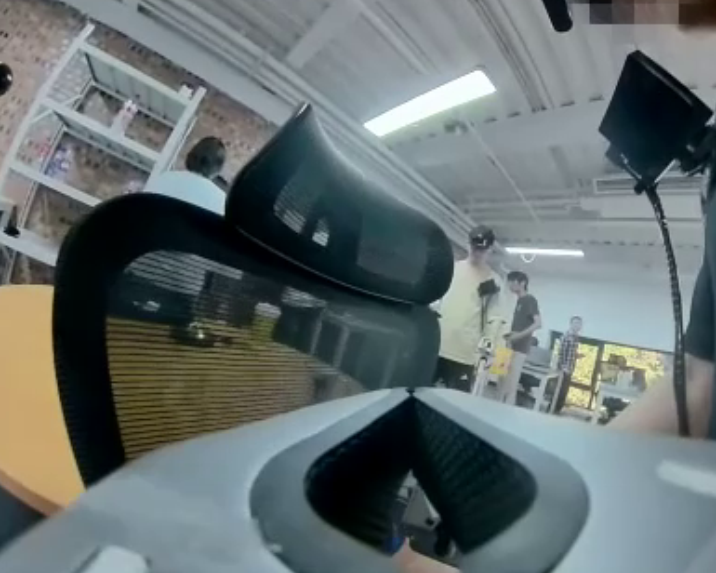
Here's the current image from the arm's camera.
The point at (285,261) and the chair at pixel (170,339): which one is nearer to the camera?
The chair at pixel (170,339) is nearer.
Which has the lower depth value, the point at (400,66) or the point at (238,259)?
The point at (238,259) is nearer.
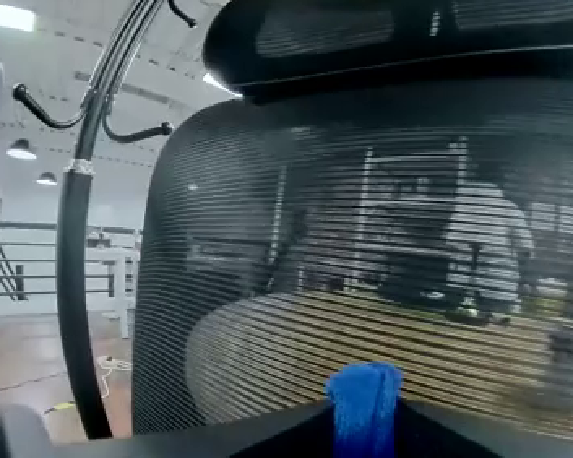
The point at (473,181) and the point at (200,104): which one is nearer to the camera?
The point at (473,181) is nearer.
